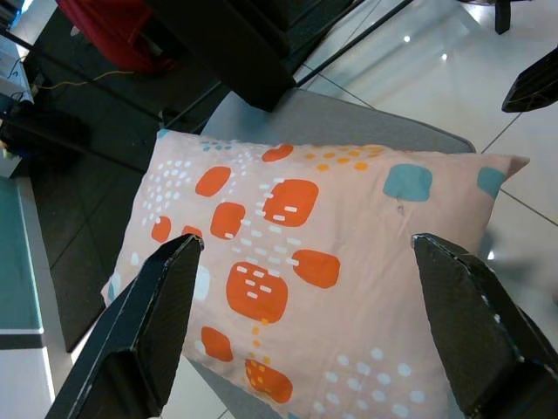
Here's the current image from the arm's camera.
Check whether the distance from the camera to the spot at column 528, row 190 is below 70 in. yes
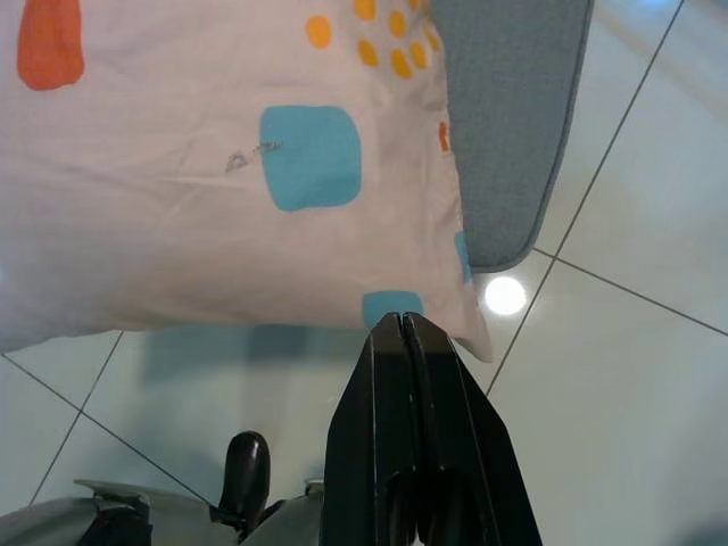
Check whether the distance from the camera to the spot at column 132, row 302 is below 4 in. no
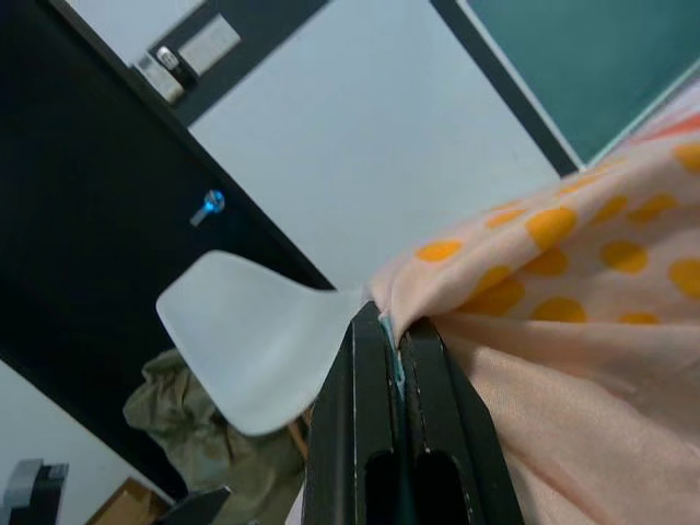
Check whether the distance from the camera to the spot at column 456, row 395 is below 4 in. yes
